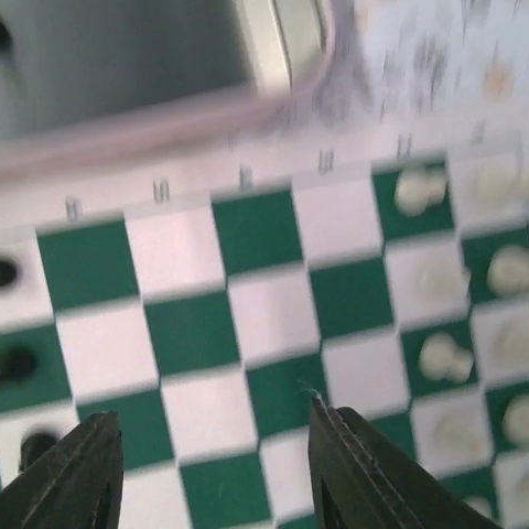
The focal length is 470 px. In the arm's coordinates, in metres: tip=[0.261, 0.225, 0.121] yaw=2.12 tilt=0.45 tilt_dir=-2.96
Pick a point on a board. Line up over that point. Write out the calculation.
Board: at (212, 300)
Spot straight below the gripper: (185, 341)
Offset right in the image ≈ 0.012 m
Offset up in the image ≈ 0.017 m
Image right, in the arm's axes = (cos(yaw), sin(yaw)) = (cos(2.12), sin(2.12)) = (-0.522, 0.853)
Image up, in the arm's axes = (-sin(yaw), cos(yaw)) = (-0.853, -0.522)
Move = offset right × image right + offset up × image up = 0.012 × (-0.522, 0.853) + 0.017 × (-0.853, -0.522) = (-0.021, 0.001) m
Target = tip + move = (0.261, 0.225) + (-0.021, 0.001) = (0.240, 0.226) m
Distance to move = √((-0.021)² + 0.001²) = 0.021 m
Lined up before moving (within 0.02 m)? 0.021 ≥ 0.02, so no
